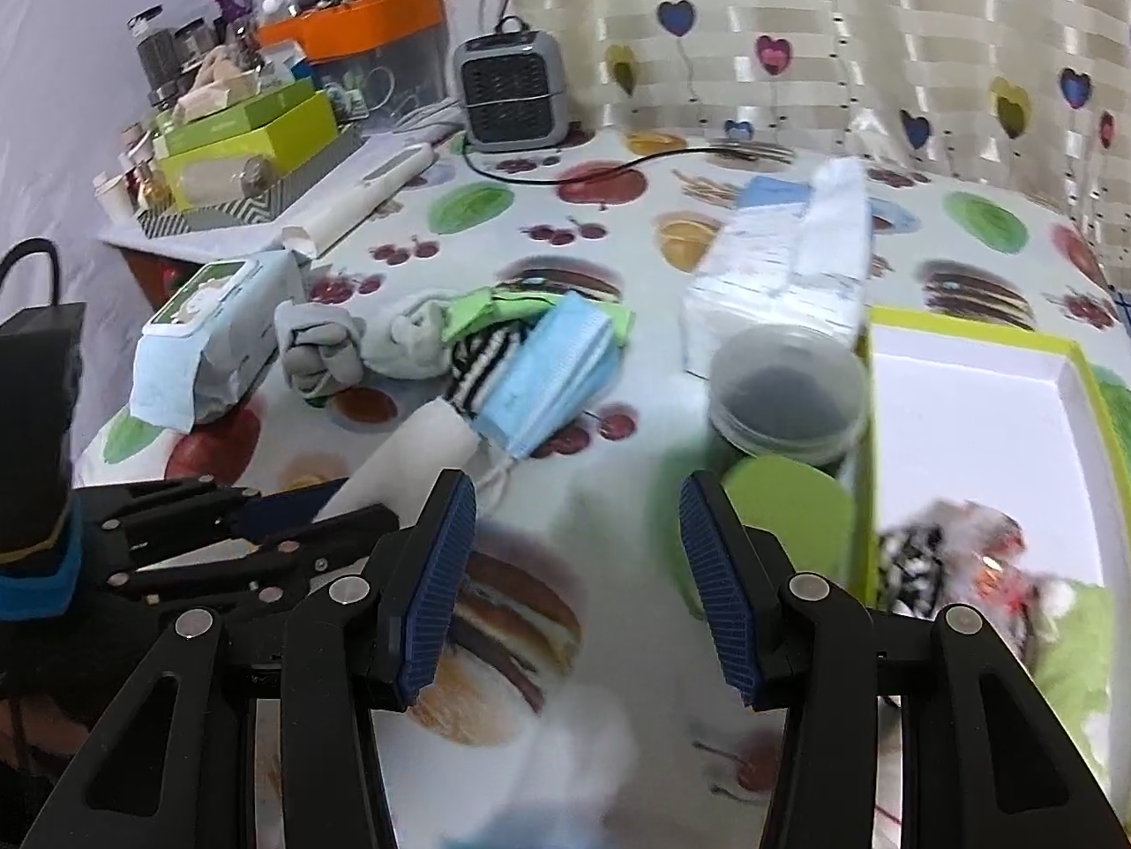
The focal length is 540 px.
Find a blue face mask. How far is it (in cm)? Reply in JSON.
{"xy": [568, 358], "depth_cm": 26.3}
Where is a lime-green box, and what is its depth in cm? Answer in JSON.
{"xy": [269, 103], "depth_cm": 58.8}
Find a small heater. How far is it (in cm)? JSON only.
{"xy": [510, 76], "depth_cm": 51.8}
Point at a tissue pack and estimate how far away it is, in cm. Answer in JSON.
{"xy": [205, 347], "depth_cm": 28.9}
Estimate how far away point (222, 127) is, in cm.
56.8
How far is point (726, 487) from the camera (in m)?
0.175
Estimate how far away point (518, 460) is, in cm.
26.9
